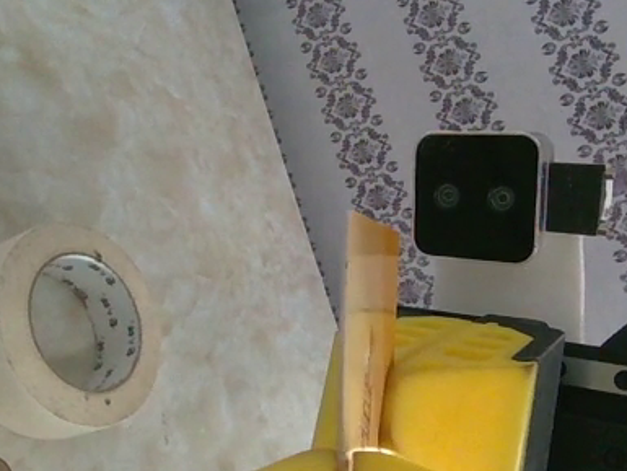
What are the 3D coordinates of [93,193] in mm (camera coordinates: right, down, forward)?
(-152, -29, 450)

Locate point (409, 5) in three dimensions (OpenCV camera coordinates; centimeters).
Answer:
(11.3, -26.8, 74.8)

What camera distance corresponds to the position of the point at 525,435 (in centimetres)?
13.5

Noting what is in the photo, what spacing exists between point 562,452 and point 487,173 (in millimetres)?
89

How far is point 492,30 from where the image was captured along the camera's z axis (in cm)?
71.0

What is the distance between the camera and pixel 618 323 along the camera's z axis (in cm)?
66.1

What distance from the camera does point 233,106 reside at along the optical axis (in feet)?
2.230

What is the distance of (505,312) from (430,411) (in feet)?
0.310

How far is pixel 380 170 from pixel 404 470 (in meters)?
0.700

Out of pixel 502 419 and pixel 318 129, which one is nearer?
pixel 502 419

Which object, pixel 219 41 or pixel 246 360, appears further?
pixel 219 41

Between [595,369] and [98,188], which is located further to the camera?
[98,188]

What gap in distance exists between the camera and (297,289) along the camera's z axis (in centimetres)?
67.4

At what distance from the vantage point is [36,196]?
0.405 m

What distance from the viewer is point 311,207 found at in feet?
2.629

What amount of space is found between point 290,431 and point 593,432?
16.38 inches

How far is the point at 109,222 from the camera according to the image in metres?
0.456
